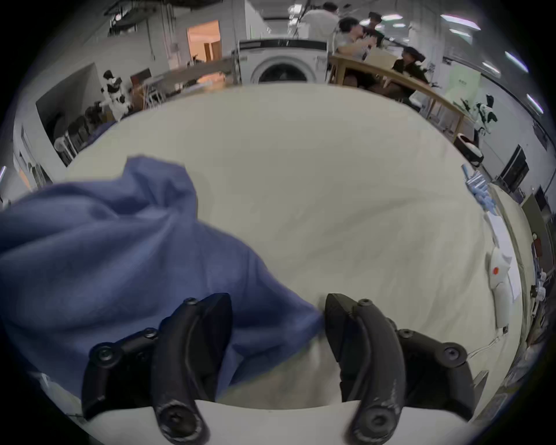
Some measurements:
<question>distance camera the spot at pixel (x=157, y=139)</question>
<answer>~272 mm</answer>
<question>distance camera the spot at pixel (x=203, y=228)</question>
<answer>~133 mm</answer>
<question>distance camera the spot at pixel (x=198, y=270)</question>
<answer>~115 mm</answer>
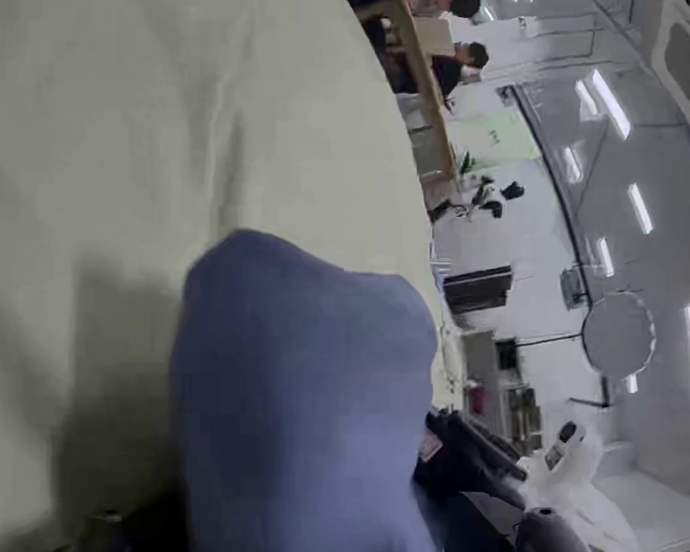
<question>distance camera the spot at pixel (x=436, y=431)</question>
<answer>~217 mm</answer>
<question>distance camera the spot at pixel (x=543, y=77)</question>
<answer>~5947 mm</answer>
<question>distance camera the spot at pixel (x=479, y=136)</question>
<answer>~5111 mm</answer>
